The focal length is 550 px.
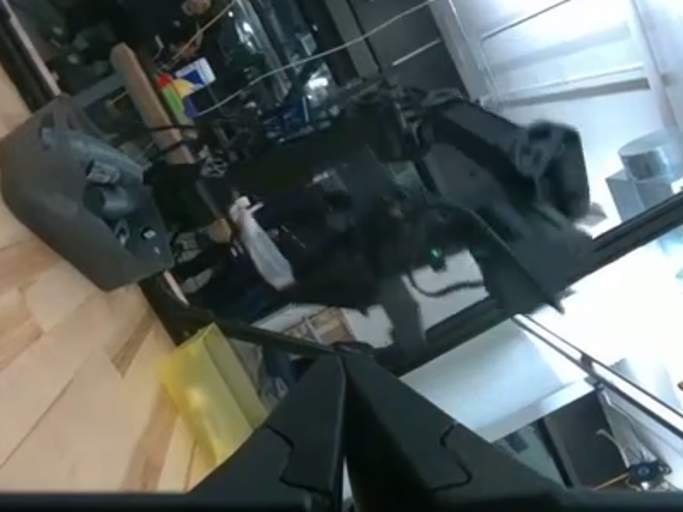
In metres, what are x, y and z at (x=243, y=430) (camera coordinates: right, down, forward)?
(-0.123, 0.217, 0.673)

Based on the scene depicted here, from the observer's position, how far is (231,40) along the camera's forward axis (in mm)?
4221

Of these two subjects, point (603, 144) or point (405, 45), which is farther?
point (405, 45)

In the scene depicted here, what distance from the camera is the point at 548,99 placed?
14.423ft

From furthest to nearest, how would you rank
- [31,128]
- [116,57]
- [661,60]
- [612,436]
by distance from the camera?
[612,436]
[661,60]
[116,57]
[31,128]

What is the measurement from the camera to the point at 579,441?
479.0 cm

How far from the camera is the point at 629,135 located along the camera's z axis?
3756mm

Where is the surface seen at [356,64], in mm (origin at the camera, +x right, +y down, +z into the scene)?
(110, -1652, 4837)

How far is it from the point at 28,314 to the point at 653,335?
422.5cm

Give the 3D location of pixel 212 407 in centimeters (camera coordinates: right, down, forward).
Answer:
(-15.9, 18.6, 66.3)

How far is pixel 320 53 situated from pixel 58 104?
177.06 inches

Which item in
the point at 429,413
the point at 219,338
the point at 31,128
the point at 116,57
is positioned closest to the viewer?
the point at 429,413

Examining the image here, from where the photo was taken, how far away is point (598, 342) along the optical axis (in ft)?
13.975

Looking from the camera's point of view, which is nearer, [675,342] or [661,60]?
[661,60]

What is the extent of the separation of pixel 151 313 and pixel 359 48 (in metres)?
4.506

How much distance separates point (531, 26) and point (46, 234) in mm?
4392

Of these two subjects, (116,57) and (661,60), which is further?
(661,60)

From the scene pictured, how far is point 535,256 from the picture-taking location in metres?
0.398

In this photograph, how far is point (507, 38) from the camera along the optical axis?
4.569 m

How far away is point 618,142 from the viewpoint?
3891 mm

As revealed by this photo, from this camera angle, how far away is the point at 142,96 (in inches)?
79.07

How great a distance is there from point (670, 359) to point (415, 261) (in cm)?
403.8

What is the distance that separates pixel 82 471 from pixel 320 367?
0.390 m
